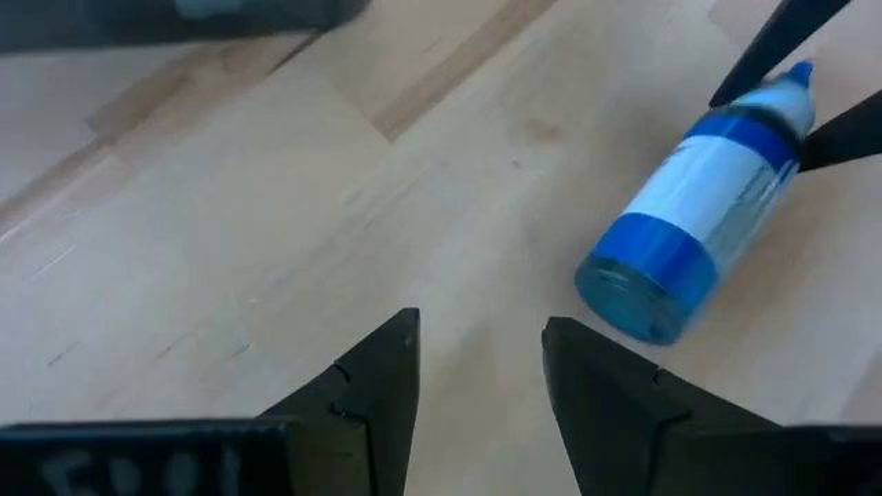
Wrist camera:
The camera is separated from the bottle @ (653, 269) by 12.1 cm.
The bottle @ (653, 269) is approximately 3.3 cm in width.
